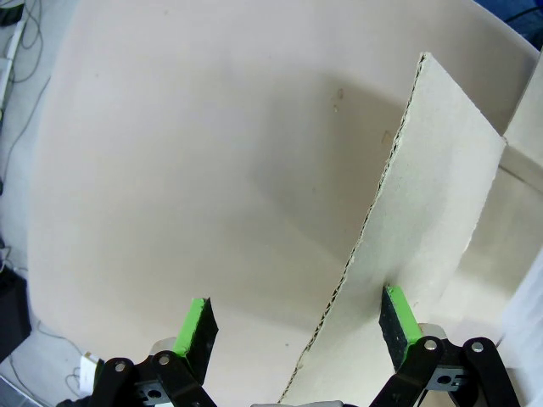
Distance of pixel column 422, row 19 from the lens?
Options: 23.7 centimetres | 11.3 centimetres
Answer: 23.7 centimetres
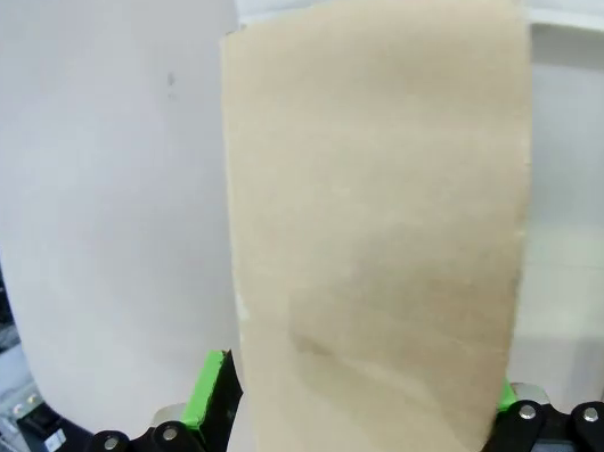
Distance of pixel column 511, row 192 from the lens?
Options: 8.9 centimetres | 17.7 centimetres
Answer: 8.9 centimetres
